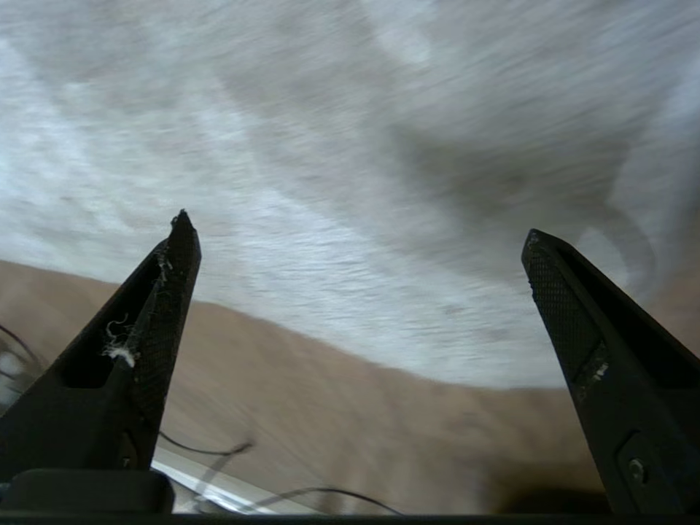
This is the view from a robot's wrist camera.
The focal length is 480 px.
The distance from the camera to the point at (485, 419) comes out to 38 centimeters.
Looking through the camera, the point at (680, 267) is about 19 centimeters away.
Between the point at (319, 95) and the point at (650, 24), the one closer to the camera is the point at (650, 24).
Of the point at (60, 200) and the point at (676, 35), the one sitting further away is the point at (60, 200).
